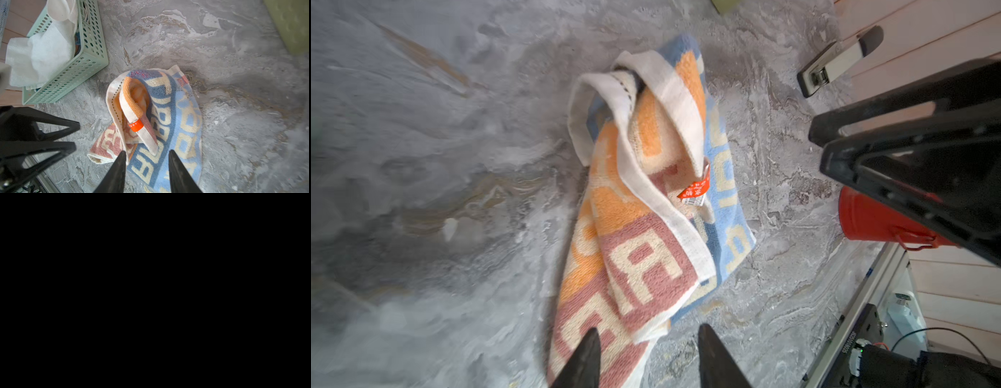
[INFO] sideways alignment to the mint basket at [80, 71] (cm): left 17.2
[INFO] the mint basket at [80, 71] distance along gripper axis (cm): 21.8
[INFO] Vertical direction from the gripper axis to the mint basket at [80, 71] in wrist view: up
